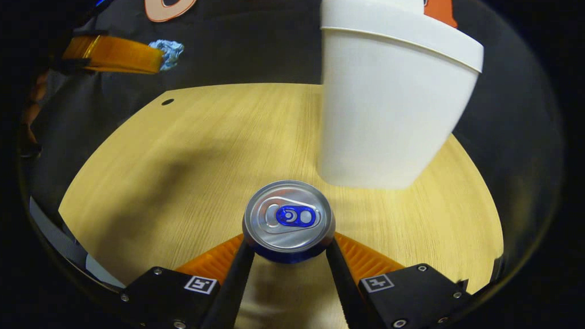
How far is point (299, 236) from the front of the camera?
0.106 m

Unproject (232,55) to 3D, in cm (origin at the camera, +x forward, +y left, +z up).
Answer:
(47.8, 19.4, 40.2)

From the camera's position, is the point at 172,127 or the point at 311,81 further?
the point at 311,81

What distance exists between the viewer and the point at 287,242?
10.3cm

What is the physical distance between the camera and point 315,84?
1.696 feet

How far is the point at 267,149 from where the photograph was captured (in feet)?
0.926

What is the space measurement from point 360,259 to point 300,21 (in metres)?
0.571

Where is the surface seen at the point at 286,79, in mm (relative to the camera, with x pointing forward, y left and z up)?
(551, 17, 322)

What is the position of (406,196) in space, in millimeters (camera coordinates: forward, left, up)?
(222, -163, -52)

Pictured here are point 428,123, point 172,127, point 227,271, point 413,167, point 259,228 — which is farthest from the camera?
point 172,127

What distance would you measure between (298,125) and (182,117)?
270 millimetres

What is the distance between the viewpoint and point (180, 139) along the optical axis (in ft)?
0.984

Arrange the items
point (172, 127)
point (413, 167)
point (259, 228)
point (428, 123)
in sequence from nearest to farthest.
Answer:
point (259, 228) < point (428, 123) < point (413, 167) < point (172, 127)

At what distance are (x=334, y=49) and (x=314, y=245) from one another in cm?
14.7

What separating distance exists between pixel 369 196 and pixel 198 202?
0.724 feet

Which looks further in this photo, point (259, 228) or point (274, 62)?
point (274, 62)

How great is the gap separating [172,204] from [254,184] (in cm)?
11.9

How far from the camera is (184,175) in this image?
23.8 cm

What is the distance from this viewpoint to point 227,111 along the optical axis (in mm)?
373

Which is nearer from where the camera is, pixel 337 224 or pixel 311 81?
pixel 337 224

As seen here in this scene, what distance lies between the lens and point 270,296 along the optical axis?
13.2 cm

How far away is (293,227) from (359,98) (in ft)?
0.384

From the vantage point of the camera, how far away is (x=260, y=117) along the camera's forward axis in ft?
1.158
